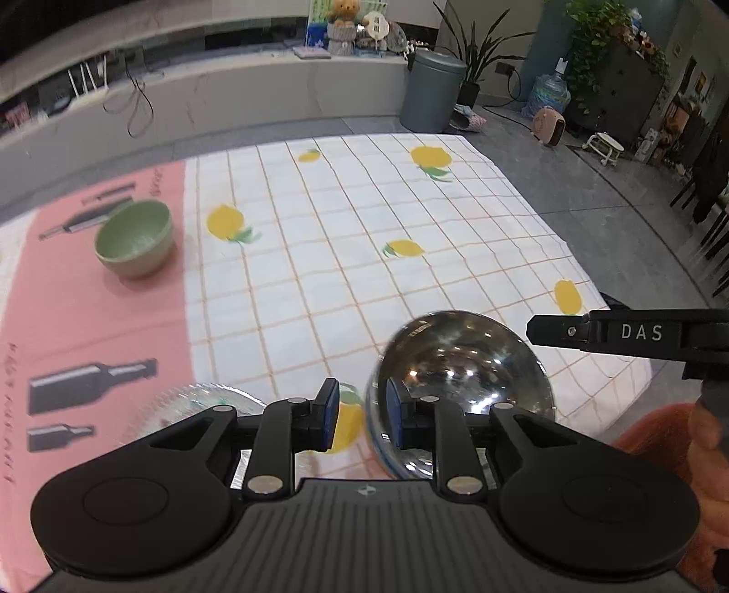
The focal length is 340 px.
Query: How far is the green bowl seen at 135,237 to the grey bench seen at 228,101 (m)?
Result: 1.160 m.
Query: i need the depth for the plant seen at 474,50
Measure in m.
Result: 1.354 m.
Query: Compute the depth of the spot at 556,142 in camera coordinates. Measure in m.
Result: 1.626 m.
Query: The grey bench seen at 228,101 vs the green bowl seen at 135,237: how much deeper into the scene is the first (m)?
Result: 0.821 m.
